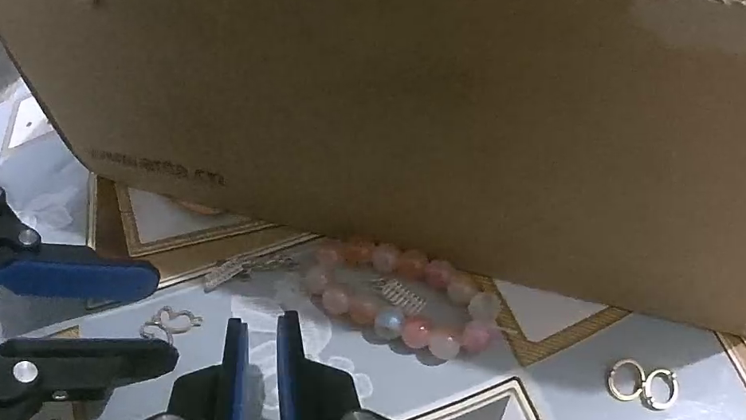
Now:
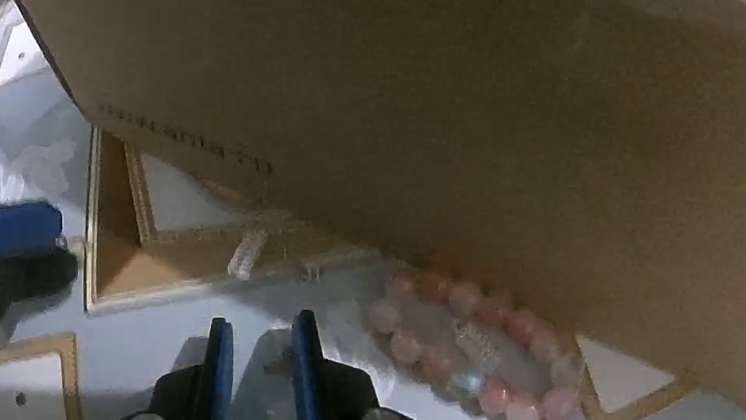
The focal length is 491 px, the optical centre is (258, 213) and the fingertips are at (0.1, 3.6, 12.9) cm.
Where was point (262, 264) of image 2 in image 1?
[222, 260]
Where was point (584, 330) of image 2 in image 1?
[500, 274]
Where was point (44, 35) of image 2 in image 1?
[46, 101]
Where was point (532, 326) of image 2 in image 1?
[447, 273]
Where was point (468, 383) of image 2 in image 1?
[388, 322]
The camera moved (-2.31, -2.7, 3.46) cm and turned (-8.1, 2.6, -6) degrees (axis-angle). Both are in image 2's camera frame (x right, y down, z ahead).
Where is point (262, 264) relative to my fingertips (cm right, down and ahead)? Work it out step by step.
Same point in image 1: (222, 260)
Lens distortion: small
Corrected for the turn = (222, 260) rotated by (8.1, -2.6, 6) degrees = (199, 185)
Disparity in y = 185 - 264 = -79 px
Pixels from centre = 185 - 213 = -28 px
Depth = (focal length * move down - pixels from centre * move ahead) / disparity = (491 * (-2.7) - (-28) * 3.46) / (-79) = (-1325.7 - (-96.88)) / (-79) = -1228.82 / (-79) = 15.6 cm
Right of the camera = (x - centre x) * depth / focal length = (262 - 258) * 15.6 / 491 = 0.1 cm
Down from the camera = (y - centre y) * depth / focal length = (264 - 213) * 15.6 / 491 = 1.6 cm
Offset = (right, down, depth) - fingertips = (0.1, 1.6, 15.6) - (0.1, 3.6, 12.9) = (0.0, -2.0, 2.7) cm
If I closed now, would that point be between the fingertips? no
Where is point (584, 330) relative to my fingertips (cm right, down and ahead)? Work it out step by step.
Same point in image 1: (500, 274)
Lens distortion: too large to triangulate
Depth by eye: about 11.3 cm
Right of the camera: about 9.2 cm
Down from the camera: about 3.3 cm
Offset = (right, down, depth) - fingertips = (9.2, 3.3, 11.3) - (0.1, 3.6, 12.9) = (9.1, -0.3, -1.6) cm
If I closed now, would that point be between the fingertips? no
